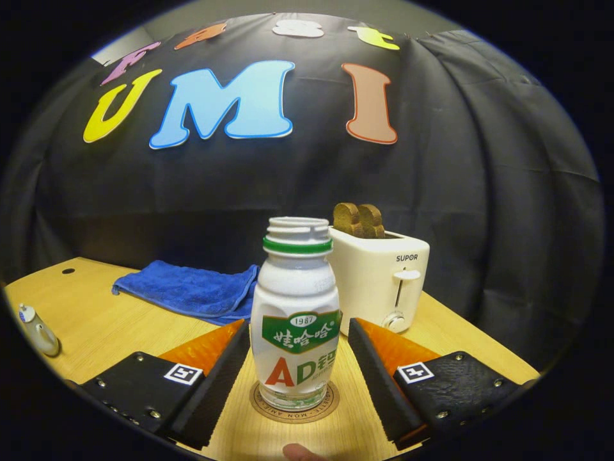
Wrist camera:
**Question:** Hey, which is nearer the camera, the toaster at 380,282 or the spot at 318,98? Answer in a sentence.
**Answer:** In the depth comparison of the toaster at 380,282 and the spot at 318,98, the closer one is the toaster at 380,282.

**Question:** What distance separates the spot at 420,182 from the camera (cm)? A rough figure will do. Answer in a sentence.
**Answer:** The distance between the lens and the spot at 420,182 is 44 cm.

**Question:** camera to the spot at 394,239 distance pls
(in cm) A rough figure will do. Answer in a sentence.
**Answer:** The spot at 394,239 appears at a camera distance of 25 cm.

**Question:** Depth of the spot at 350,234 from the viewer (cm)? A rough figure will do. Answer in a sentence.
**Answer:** The spot at 350,234 is at a depth of 29 cm.

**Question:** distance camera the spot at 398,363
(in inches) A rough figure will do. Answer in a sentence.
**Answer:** The camera sees the spot at 398,363 at a depth of 3 in.

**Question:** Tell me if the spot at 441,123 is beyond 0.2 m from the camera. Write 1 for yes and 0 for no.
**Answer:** 1

